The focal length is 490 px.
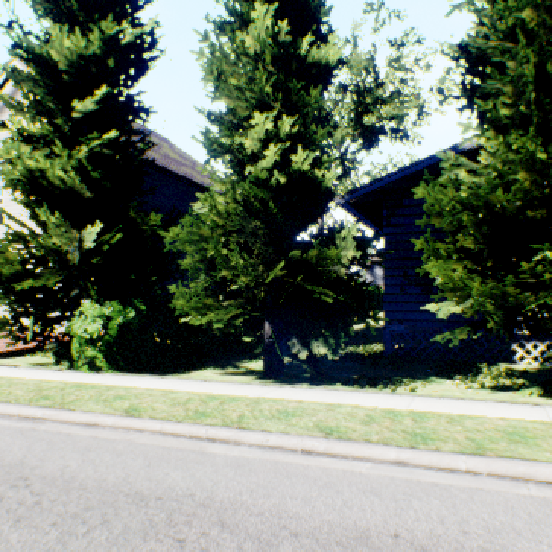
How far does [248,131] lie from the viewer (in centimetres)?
932

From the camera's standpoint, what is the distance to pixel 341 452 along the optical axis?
473cm

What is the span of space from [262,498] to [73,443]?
255 centimetres

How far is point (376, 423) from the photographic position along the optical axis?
5656 mm

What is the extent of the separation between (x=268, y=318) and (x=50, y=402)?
472 centimetres

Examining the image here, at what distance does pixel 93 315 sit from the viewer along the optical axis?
1024cm

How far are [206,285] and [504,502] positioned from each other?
8.49 meters

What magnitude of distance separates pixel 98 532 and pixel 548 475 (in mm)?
3549

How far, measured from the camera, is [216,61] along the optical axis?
34.0ft

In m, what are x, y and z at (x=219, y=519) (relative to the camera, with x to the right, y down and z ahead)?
(-0.37, 1.65, 3.27)

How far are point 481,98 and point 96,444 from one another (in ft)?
27.2

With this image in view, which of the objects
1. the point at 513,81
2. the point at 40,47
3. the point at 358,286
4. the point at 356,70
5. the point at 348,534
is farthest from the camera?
the point at 356,70

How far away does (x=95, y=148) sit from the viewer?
38.8 ft

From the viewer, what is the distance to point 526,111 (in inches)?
310

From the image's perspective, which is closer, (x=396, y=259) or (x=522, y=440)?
(x=522, y=440)

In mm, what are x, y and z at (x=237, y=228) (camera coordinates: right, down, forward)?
(-783, -978, 10288)

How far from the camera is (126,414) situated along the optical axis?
6105mm

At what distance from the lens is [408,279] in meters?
12.8

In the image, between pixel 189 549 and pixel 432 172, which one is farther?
pixel 432 172

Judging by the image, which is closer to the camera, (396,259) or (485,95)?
(485,95)

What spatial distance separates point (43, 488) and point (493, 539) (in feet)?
10.8

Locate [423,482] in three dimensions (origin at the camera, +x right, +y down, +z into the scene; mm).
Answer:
(1238, 1733, 4002)

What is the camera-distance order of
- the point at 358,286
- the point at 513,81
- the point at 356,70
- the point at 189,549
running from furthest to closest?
1. the point at 356,70
2. the point at 358,286
3. the point at 513,81
4. the point at 189,549
